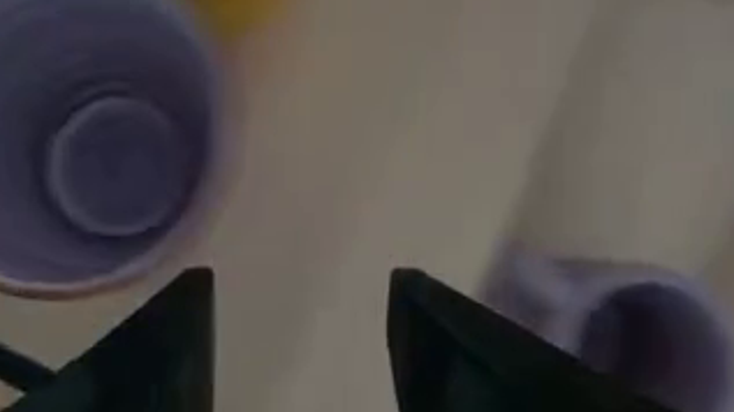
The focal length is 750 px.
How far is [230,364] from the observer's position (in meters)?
0.264

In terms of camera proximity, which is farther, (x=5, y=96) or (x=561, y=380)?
(x=5, y=96)

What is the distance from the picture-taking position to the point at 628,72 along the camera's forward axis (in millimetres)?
453

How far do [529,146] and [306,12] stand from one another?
96 mm

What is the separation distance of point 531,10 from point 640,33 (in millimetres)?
191

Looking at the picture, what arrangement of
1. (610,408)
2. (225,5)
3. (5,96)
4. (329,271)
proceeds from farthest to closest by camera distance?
(329,271), (225,5), (5,96), (610,408)

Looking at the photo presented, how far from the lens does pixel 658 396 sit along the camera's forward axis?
38.7 cm

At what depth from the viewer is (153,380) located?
0.226 feet

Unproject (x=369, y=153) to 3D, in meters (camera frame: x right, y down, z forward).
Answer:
(0.000, -0.019, 0.278)

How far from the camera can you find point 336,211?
27.4 cm

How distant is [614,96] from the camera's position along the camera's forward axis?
451mm

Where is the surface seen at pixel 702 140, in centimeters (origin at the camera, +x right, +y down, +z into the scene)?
(18.7, -3.8, 45.7)

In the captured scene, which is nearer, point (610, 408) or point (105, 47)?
point (610, 408)

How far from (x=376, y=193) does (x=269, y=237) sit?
0.137 feet

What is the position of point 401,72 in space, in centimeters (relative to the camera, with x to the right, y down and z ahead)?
(1.2, -4.9, 28.2)

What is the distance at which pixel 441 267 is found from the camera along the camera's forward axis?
0.915 ft

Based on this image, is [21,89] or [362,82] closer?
[21,89]

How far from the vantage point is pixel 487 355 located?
3.17 inches

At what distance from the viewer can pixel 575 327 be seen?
13.10 inches

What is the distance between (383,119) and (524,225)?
18.2 centimetres

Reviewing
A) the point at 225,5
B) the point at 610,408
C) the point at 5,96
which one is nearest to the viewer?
the point at 610,408

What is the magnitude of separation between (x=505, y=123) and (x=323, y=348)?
106 mm
